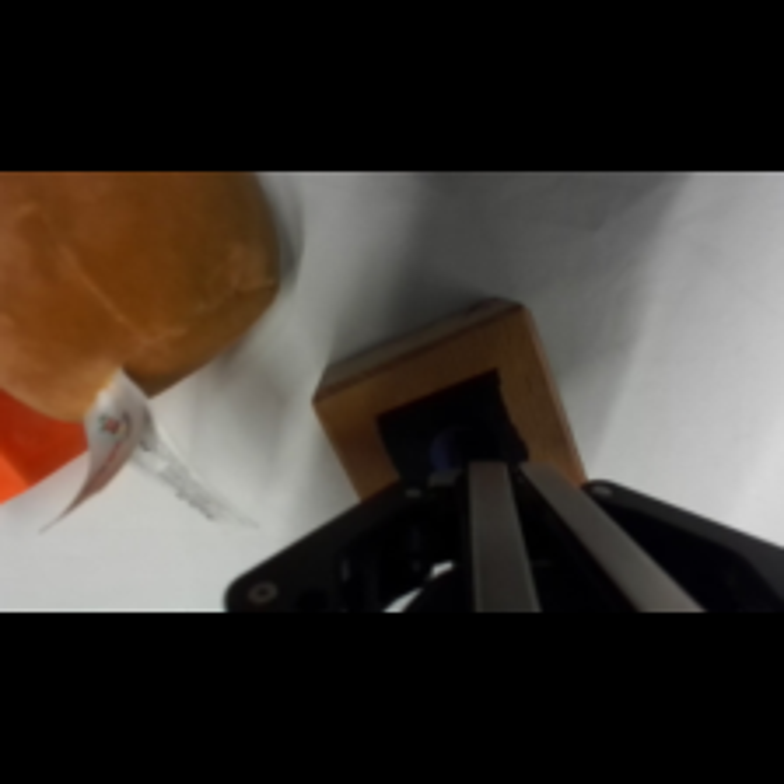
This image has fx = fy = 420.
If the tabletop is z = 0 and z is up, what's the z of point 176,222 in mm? 69 millimetres
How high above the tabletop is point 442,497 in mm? 89 millimetres
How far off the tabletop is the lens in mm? 192 millimetres
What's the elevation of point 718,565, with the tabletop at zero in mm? 121 millimetres
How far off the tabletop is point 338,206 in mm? 0 millimetres
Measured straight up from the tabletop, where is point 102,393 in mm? 68 millimetres
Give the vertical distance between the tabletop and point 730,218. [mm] 0 millimetres
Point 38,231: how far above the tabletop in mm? 81 millimetres
